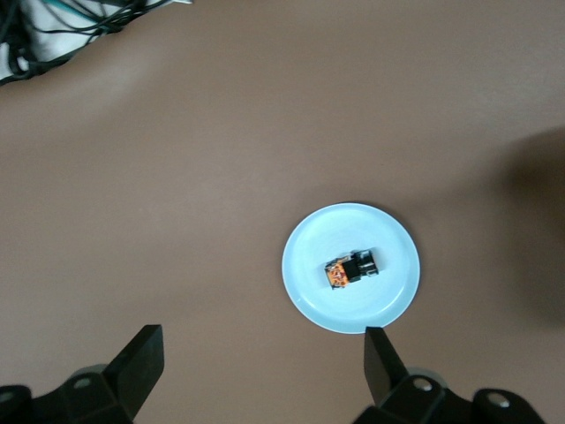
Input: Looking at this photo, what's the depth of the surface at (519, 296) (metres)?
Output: 0.449
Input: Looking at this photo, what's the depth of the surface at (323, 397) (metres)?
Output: 0.524
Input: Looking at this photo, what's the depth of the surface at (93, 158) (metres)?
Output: 0.536
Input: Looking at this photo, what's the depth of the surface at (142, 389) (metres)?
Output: 0.130
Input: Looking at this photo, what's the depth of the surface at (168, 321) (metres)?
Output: 0.555
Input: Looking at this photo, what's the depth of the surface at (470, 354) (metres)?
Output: 0.473
